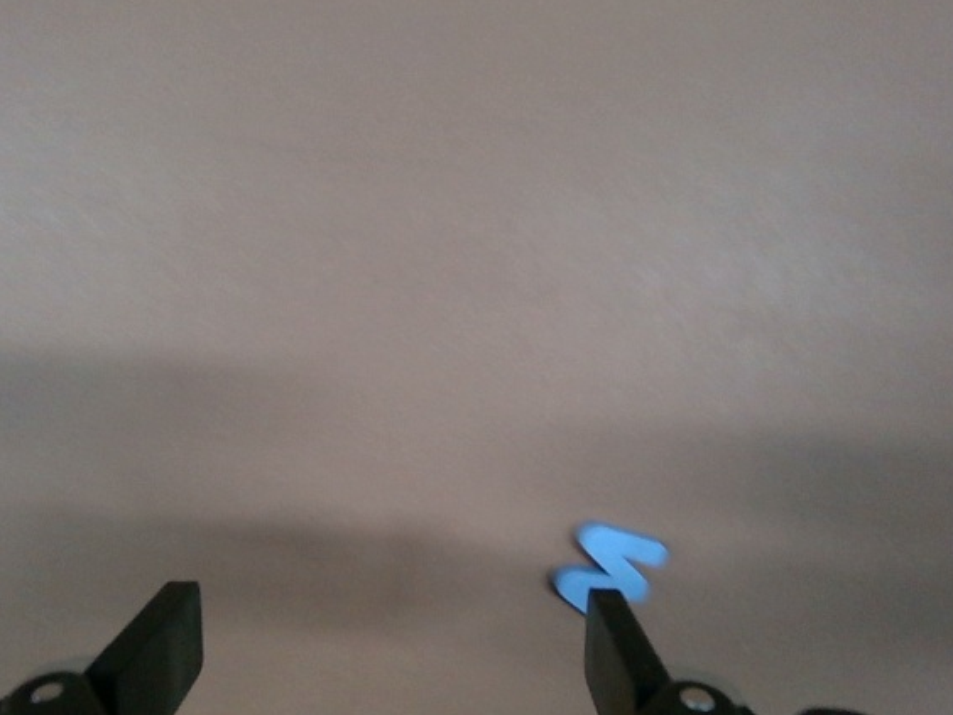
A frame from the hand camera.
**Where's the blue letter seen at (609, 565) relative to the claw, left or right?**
I'd say right.

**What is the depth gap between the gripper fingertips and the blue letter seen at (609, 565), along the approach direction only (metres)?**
Still 0.077 m.

